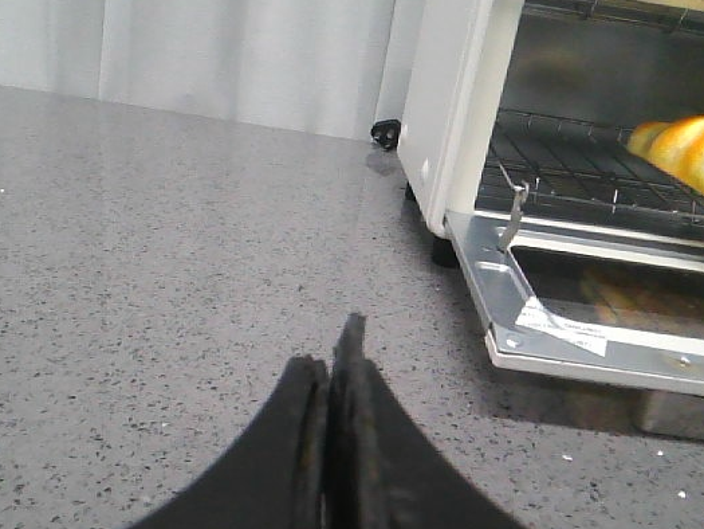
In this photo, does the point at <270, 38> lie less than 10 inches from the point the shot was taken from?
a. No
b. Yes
a
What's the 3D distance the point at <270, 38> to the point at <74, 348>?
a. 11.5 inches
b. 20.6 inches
b
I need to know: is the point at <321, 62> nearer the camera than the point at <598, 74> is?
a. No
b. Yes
a
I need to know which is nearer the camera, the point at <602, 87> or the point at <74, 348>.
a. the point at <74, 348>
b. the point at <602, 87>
a
